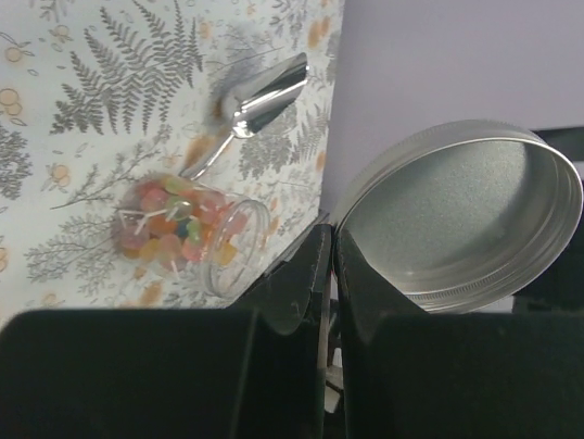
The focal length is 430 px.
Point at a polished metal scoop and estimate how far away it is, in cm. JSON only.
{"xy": [254, 102], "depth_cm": 41.9}
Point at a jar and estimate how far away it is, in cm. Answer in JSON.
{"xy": [194, 233], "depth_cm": 34.1}
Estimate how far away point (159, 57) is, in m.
0.34
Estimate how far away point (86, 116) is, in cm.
29.0
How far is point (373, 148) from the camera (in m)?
0.79
